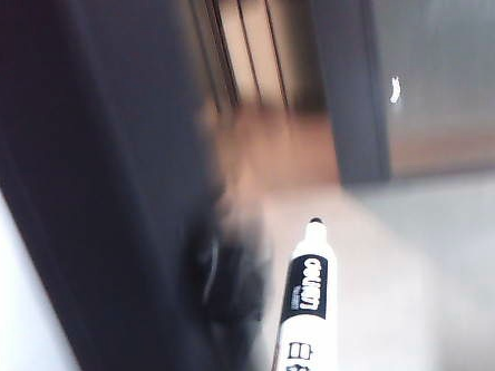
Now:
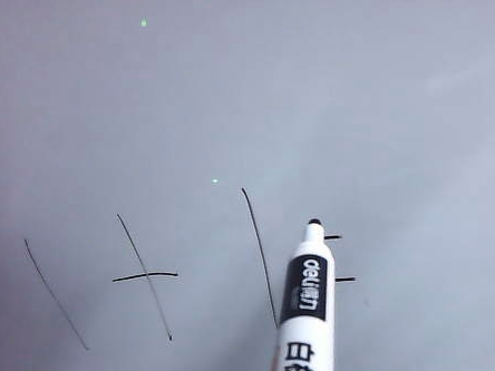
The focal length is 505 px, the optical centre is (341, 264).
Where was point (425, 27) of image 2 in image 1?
out of view
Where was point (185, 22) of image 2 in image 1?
out of view
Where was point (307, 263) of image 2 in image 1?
moved
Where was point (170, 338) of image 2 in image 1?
out of view
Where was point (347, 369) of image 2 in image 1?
out of view
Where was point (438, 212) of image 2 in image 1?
out of view
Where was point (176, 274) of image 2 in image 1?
out of view
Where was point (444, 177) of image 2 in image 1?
out of view
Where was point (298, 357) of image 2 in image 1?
moved
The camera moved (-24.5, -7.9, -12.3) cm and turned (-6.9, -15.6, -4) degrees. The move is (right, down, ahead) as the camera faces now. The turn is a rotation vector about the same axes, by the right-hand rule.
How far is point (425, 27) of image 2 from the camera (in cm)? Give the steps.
Same point in image 1: out of view, so can't triangulate
Estimated depth ~ 21.0 cm
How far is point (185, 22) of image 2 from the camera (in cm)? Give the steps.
Same point in image 1: out of view, so can't triangulate
Estimated depth ~ 24.3 cm
